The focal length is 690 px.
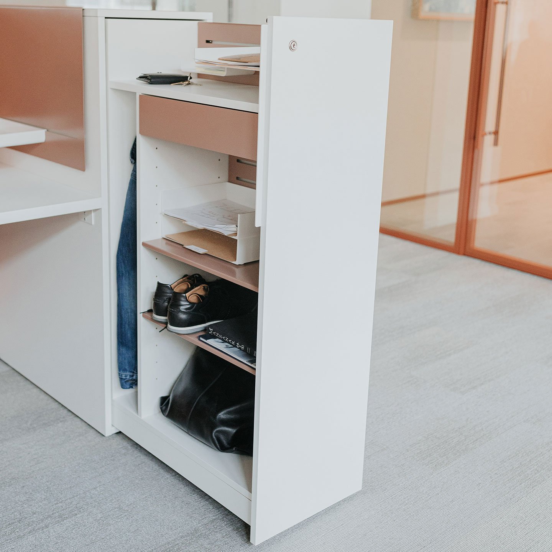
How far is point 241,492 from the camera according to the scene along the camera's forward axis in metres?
1.73

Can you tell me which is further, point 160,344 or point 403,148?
point 403,148

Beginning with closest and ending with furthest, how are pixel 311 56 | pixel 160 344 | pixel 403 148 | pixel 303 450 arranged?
pixel 311 56 < pixel 303 450 < pixel 160 344 < pixel 403 148

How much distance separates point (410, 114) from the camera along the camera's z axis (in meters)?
4.31

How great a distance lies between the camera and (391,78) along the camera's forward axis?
432 cm

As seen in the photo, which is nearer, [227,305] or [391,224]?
[227,305]

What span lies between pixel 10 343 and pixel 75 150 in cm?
92

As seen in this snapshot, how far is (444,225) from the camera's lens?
4285 mm

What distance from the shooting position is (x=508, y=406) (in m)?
2.46

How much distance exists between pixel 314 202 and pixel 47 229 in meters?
1.06

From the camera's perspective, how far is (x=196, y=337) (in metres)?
1.85

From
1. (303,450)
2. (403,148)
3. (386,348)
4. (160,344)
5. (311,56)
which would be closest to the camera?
(311,56)

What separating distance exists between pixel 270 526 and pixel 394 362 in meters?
1.19

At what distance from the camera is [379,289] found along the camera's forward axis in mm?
3570

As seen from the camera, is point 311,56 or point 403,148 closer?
point 311,56

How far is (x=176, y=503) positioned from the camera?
1.87 metres

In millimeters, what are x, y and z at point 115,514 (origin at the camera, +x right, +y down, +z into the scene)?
(-424, 629, 1815)

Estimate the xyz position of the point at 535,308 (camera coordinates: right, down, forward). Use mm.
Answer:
(1277, 159, 3381)

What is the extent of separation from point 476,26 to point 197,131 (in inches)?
111

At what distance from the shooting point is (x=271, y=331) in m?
1.57

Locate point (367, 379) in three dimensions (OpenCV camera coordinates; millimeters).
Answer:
(243, 277, 1838)

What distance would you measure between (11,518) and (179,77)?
1.23 meters

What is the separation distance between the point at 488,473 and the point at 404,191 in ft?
8.74
